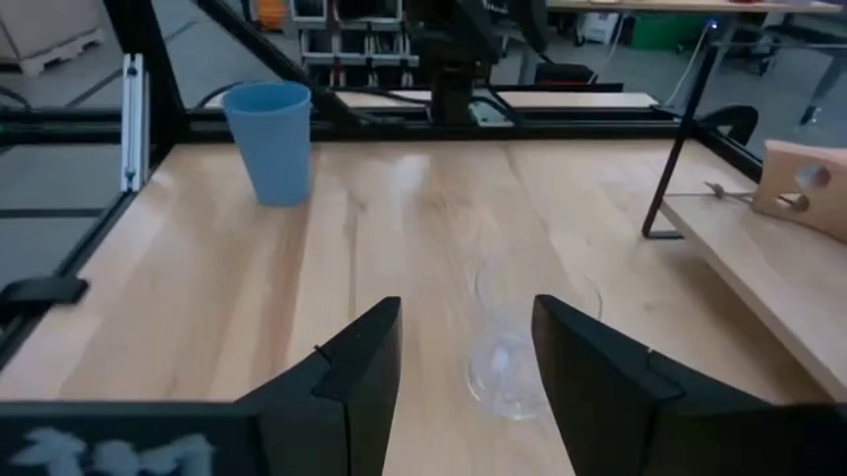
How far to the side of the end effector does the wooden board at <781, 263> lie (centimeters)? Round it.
Estimate: 27 centimeters right.

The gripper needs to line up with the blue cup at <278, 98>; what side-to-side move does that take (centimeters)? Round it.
Probably 16 centimeters left.

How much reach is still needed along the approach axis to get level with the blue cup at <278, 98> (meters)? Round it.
I'd say 0.35 meters.

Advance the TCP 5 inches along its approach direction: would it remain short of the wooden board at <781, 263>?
yes

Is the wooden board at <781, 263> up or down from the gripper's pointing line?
It's down in the gripper's frame.

